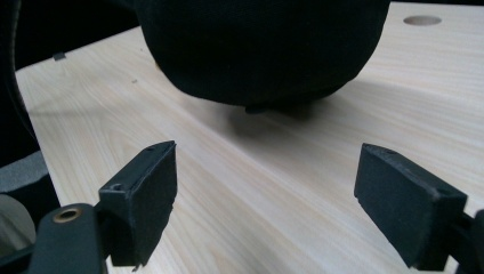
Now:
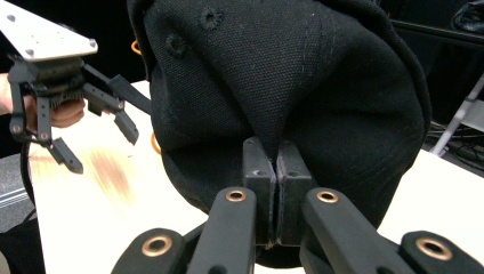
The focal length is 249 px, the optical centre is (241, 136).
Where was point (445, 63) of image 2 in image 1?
out of view
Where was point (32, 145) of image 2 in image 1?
[27, 95]
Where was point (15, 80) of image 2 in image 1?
out of view
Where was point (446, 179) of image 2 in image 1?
out of view
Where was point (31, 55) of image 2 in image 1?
out of view
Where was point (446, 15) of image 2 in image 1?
out of view
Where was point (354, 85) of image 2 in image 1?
out of view
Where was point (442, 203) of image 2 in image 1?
out of view
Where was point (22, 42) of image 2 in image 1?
out of view
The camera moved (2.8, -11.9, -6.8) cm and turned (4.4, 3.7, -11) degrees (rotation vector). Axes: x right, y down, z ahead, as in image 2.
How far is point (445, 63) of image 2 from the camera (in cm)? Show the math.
Same point in image 1: out of view, so can't triangulate
Depth ≈ 143.4 cm
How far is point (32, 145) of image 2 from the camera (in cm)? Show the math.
Same point in image 1: (27, 95)
Lens distortion: small
Corrected for the turn = (27, 95) rotated by (-4.4, -3.7, 11) degrees = (12, 69)
Disparity in y = 69 - 145 = -76 px
Pixels from centre = 69 - 136 = -67 px
Depth = (focal length · move down - pixels from centre · move ahead) / disparity = (249 · (-11.9) - (-67) · (-6.8)) / (-76) = (-2963.1 - 455.6) / (-76) = -3418.7 / (-76) = 45.0 cm
